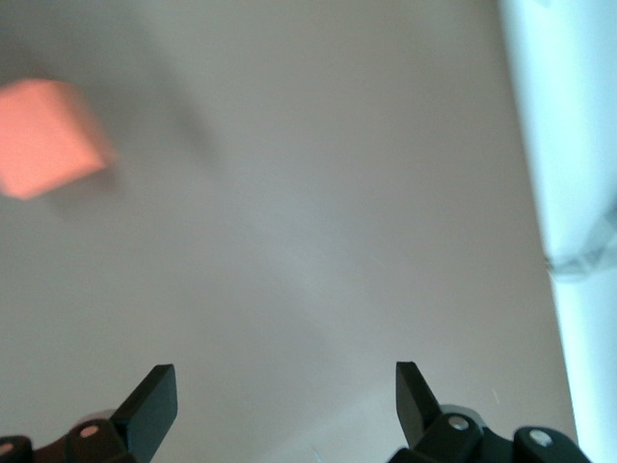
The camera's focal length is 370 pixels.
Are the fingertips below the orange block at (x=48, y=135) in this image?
yes

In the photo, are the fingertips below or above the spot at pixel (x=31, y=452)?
above

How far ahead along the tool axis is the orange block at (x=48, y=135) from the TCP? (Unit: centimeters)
11.7 centimeters

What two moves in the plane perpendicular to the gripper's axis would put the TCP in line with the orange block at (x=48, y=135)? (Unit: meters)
left 0.176 meters, up 0.117 meters

